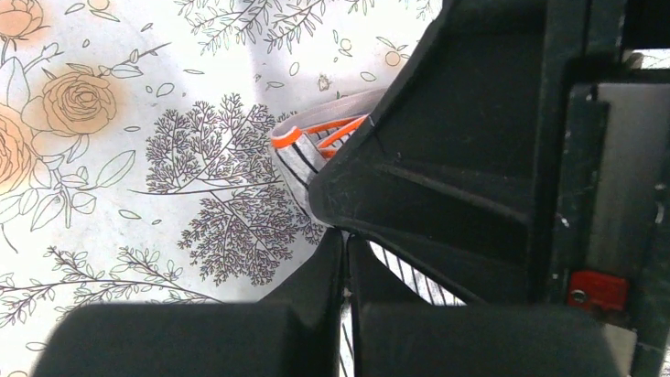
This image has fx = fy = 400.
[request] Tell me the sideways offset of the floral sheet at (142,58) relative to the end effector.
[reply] 9.0 cm to the left.
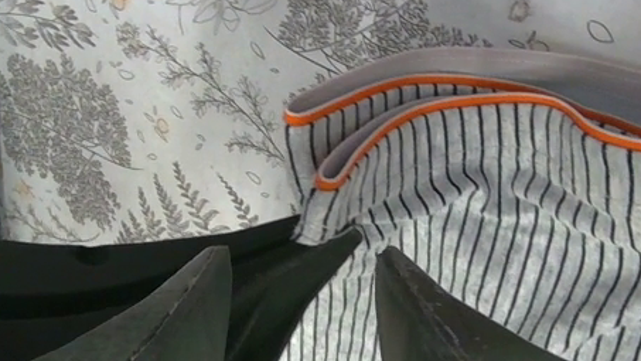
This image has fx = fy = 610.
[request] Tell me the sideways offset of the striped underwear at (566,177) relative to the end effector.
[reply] 7.8 cm to the right.
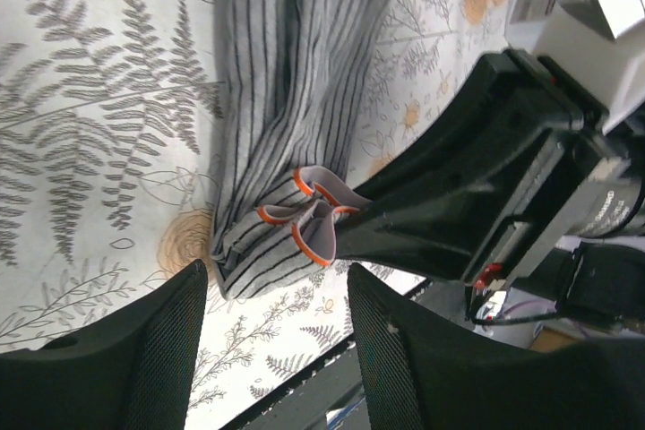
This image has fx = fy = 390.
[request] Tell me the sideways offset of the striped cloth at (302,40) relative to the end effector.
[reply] 1.0 cm to the right.
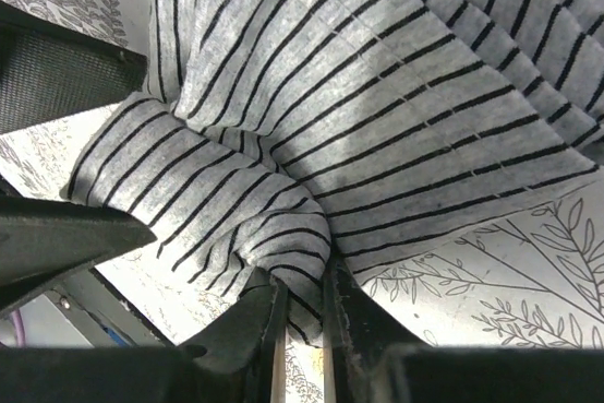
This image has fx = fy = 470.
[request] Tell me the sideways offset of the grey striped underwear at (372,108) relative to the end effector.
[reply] 1.4 cm to the right.
